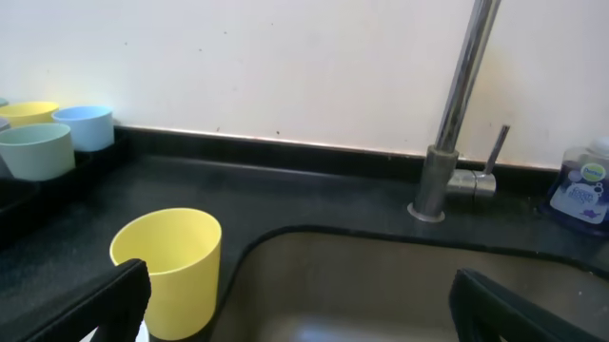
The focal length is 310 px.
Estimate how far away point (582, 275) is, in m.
0.346
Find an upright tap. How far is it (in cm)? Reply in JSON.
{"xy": [457, 124], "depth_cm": 36.1}
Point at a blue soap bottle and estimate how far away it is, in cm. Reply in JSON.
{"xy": [580, 191], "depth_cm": 40.9}
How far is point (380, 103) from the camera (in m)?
0.476
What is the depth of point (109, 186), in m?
0.440
